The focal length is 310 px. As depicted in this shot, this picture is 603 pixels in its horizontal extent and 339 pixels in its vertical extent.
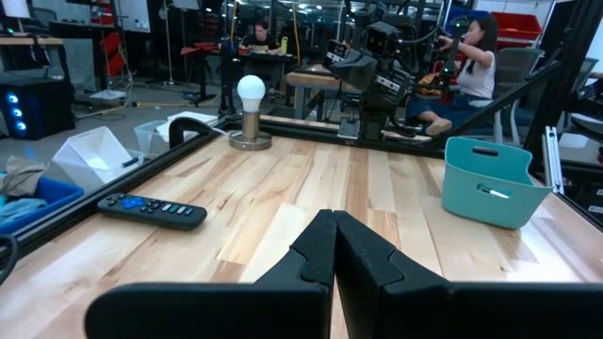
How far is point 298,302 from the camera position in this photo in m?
0.035

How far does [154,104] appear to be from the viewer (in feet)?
12.667

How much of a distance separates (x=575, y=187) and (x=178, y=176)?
86.8cm

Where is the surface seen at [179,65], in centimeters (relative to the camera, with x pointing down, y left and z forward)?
(-162.8, 189.8, 460.4)

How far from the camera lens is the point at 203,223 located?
1.374 feet

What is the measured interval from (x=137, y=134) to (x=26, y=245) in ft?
8.674

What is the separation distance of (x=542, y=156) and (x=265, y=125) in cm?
66.0

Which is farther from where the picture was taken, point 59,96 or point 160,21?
point 160,21

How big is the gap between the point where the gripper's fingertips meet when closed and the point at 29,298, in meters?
0.338

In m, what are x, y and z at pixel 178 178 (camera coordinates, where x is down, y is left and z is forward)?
(0.010, 0.220, 0.531)

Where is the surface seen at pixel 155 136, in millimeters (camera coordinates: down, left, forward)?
(-314, 1273, 2601)

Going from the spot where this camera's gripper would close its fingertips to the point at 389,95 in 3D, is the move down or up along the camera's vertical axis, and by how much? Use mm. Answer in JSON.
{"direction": "up", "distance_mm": 164}

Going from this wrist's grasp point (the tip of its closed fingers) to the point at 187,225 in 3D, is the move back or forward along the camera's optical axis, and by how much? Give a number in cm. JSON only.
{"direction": "forward", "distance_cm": 27.6}

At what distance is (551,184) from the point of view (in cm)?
62.7

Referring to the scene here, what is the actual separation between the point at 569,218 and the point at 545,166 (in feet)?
0.547

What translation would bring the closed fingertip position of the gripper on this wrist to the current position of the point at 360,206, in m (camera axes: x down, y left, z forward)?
(0.036, -0.081, 0.388)

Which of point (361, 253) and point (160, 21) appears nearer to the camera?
point (361, 253)

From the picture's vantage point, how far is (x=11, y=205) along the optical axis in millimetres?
1580

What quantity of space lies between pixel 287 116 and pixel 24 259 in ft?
6.860

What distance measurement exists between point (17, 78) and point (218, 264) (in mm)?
3661

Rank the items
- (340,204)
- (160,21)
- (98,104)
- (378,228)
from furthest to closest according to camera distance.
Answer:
(160,21) > (98,104) > (340,204) > (378,228)

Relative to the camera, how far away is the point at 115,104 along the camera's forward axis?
3.830m

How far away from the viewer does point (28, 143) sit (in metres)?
2.755

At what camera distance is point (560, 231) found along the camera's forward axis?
0.481 meters

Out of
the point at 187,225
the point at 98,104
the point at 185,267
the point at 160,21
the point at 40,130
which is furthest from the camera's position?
the point at 160,21

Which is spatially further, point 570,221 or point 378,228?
point 570,221

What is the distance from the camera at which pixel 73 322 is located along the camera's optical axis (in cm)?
26.7
